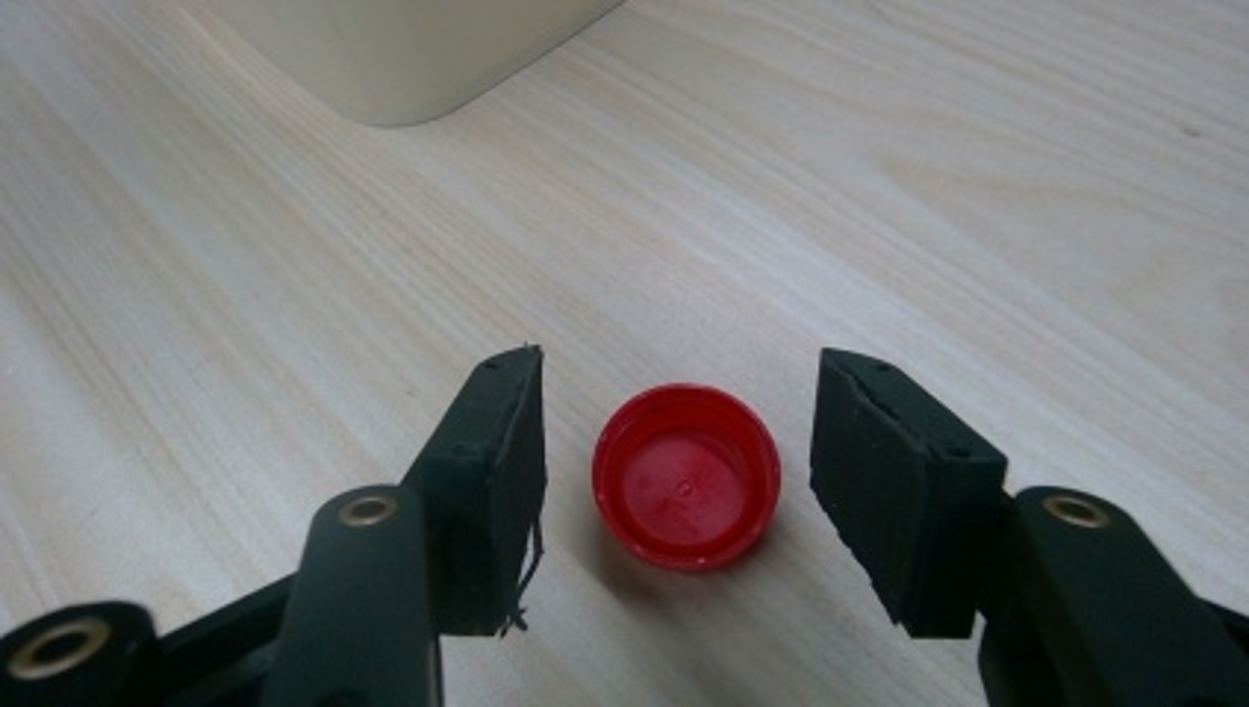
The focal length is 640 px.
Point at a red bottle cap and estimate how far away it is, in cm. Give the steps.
Pixel: (687, 463)
Edges: (602, 435), (768, 518)
Size in pixels = sqrt((768 - 602)**2 + (518 - 435)**2) = 186 px
Actual size ~ 3.3 cm
Depth = focal length * actual size / size in pixels = 640 * 3.3 / 186 = 11.4 cm
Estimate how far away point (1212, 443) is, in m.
0.121
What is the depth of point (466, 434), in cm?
7.3
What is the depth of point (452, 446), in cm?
7.1
